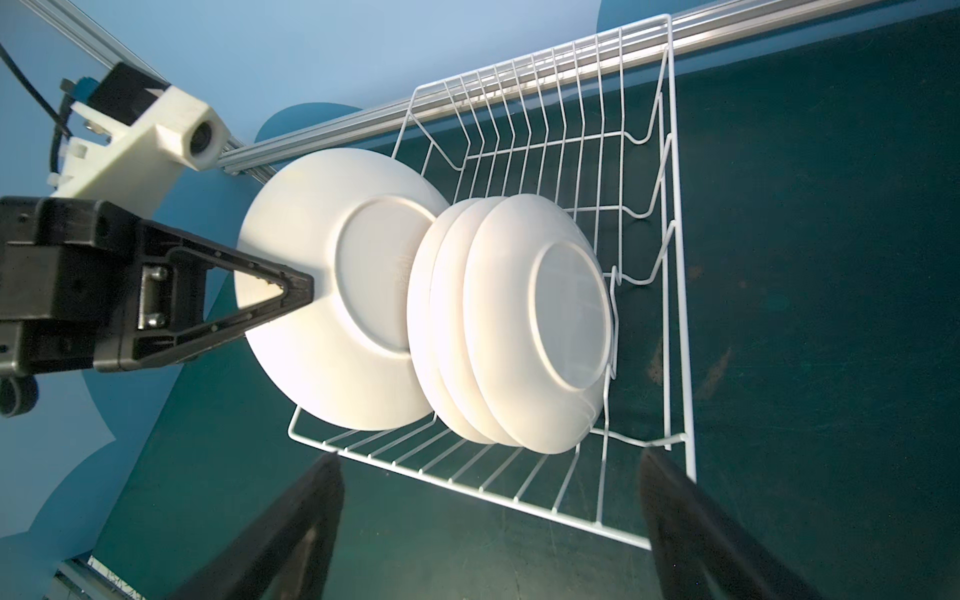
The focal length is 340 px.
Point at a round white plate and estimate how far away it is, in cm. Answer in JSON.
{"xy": [341, 215], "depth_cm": 21.2}
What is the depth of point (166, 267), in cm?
15.6
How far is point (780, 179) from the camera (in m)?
0.351
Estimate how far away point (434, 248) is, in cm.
24.3
